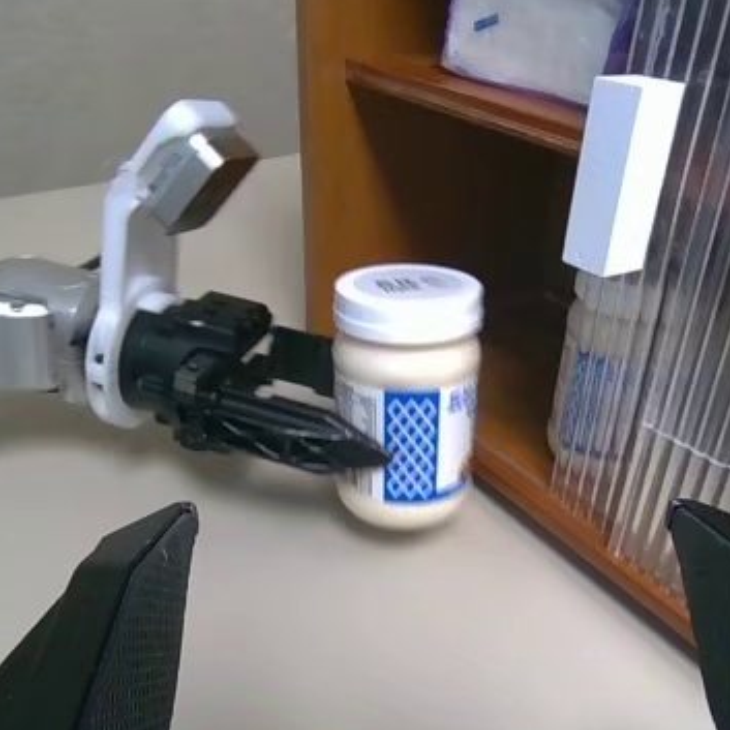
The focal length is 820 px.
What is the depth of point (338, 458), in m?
0.303
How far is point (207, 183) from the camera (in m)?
0.288
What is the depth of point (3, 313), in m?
0.311
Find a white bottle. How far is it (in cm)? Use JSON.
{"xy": [408, 319], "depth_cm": 28.2}
